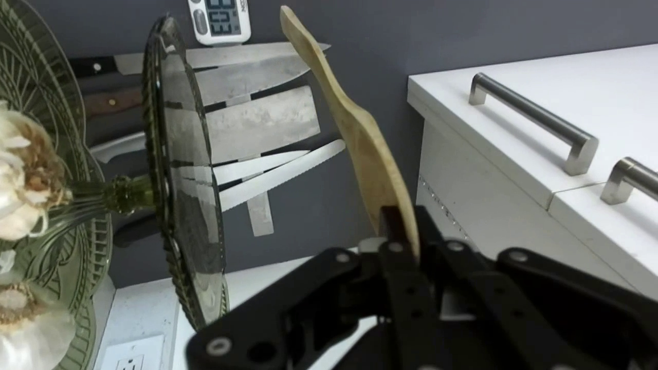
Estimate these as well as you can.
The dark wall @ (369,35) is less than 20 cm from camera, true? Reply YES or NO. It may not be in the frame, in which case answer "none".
NO
